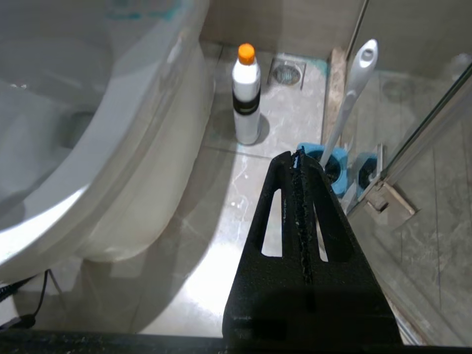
Side to side, the width of the cleaner is about 5.7 centimeters.
From where the picture was taken, the toilet brush is about 42.7 centimeters away.
